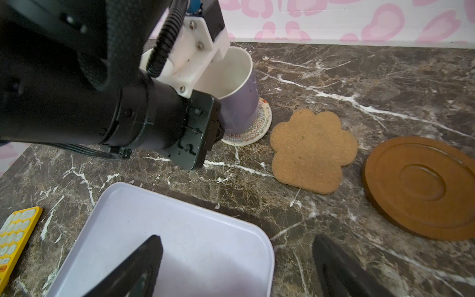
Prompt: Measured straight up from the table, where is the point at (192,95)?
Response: 14.2 cm

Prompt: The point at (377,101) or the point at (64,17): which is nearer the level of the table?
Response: the point at (377,101)

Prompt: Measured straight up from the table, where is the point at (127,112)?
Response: 17.8 cm

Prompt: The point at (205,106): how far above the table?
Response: 13.9 cm

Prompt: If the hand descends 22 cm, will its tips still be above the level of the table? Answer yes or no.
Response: no

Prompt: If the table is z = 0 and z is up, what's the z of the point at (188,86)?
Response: 14.8 cm

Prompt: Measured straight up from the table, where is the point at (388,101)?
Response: 0.0 cm

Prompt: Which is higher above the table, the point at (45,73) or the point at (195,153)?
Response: the point at (45,73)

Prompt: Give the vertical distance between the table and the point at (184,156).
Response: 12.0 cm

